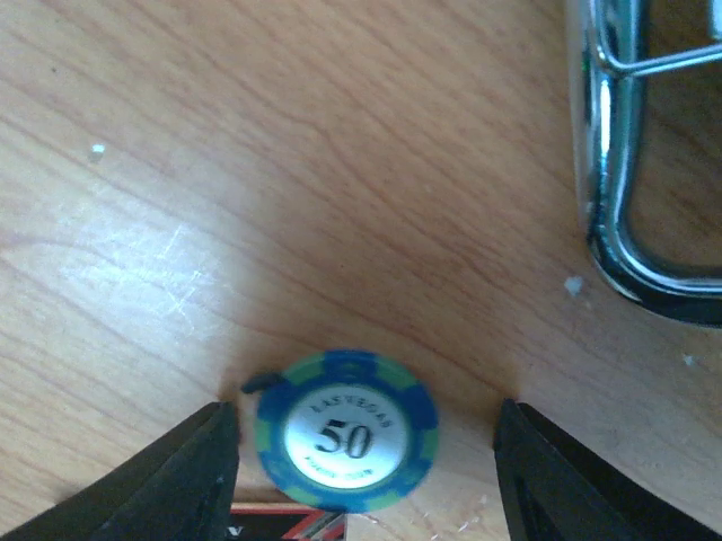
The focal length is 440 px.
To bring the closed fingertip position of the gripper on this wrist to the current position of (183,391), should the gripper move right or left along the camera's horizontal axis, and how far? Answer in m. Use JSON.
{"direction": "left", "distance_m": 0.040}

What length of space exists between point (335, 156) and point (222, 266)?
3.1 centimetres

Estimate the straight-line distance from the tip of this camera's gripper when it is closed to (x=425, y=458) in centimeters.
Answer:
1.5

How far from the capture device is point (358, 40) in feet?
0.25

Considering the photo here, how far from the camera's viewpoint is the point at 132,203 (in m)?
0.08

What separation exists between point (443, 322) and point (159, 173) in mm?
62

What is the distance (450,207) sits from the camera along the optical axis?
0.08 meters

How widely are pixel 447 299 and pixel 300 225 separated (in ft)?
0.11

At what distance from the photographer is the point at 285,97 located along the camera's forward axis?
7.8cm

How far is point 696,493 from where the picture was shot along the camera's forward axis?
0.330ft

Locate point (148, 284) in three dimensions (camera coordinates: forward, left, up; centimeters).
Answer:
(8.8, 4.3, -0.3)

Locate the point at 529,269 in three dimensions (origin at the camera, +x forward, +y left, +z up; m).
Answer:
(0.086, -0.033, 0.000)

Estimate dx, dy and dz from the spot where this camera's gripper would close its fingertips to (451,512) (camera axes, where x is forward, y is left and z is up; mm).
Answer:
(8, -20, -23)

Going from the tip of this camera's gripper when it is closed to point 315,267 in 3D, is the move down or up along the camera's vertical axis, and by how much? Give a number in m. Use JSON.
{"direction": "up", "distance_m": 0.034}

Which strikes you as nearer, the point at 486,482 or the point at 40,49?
the point at 40,49

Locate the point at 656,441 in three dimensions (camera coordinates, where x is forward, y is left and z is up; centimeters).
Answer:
(9.7, -6.5, -3.8)

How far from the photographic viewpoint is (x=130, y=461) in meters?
0.07

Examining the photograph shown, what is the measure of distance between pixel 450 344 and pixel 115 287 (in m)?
0.07

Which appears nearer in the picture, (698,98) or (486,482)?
(698,98)

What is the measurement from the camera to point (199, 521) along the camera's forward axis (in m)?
0.08

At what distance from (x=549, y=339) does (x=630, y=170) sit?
36 millimetres

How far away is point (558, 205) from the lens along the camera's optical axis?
0.08 m

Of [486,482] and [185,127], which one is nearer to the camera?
[185,127]

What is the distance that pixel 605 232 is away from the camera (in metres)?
0.07
